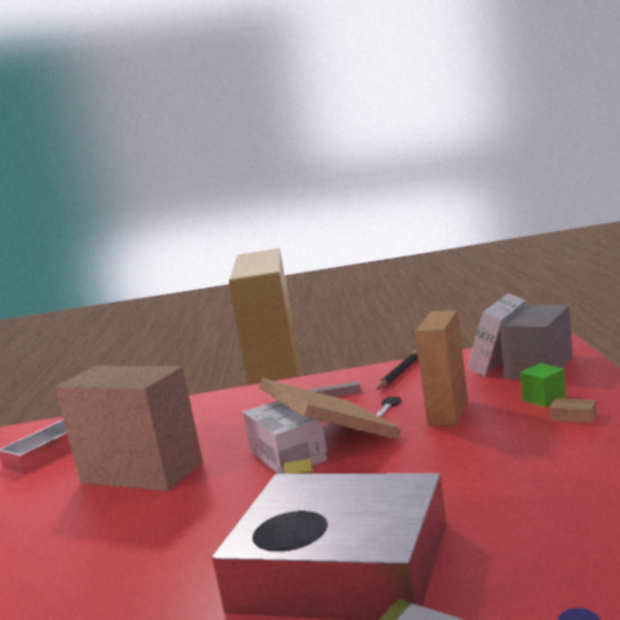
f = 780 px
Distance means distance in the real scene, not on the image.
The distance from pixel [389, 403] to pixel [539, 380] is 0.156 m.
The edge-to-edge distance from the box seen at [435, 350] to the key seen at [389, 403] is 0.043 m.
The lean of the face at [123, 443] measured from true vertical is 0°.
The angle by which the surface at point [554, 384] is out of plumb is 0°.
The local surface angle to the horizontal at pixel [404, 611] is 0°.
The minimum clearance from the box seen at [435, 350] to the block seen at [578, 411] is 0.086 m.
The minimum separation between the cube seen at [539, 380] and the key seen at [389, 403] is 0.125 m.
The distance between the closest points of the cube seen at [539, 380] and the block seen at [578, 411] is 0.013 m.
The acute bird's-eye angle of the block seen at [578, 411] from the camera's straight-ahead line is 56°.
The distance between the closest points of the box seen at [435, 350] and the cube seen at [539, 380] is 0.055 m.
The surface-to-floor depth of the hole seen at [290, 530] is 0.025 m.
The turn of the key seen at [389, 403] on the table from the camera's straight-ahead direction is 30°.
